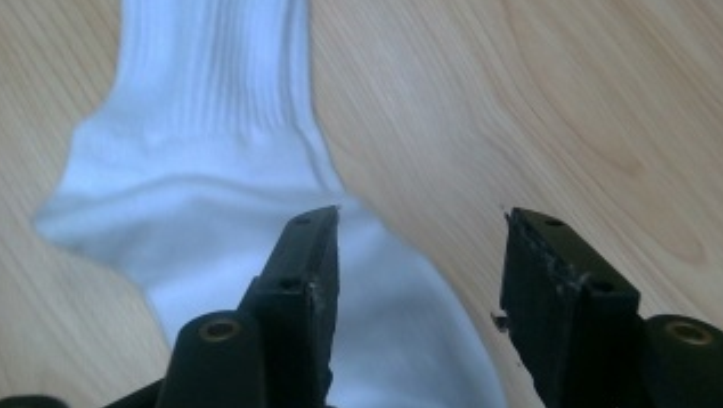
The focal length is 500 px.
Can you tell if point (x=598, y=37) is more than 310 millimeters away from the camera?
Nope
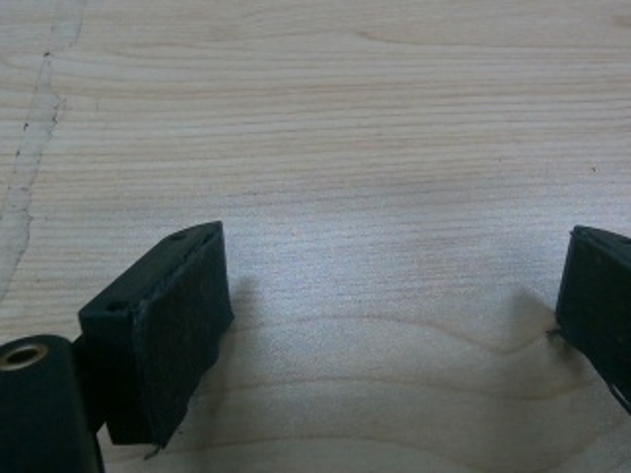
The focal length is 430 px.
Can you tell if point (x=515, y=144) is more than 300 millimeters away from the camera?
Nope
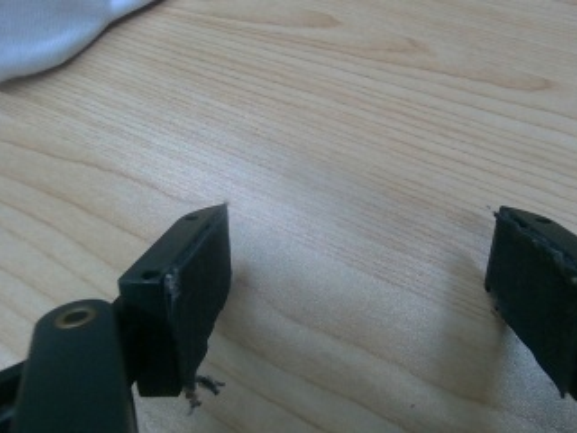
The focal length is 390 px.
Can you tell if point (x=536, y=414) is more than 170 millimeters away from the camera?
Nope
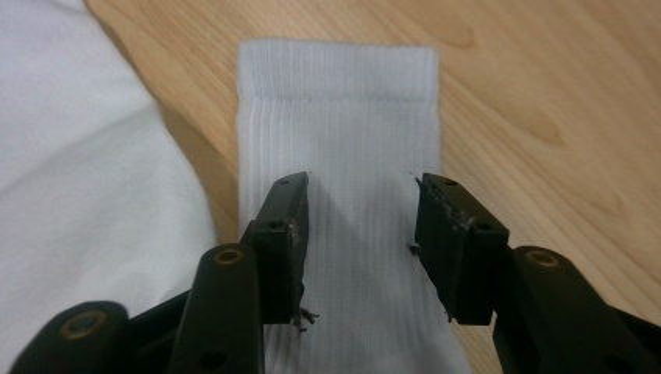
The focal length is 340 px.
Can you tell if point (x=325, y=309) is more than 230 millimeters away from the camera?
Nope
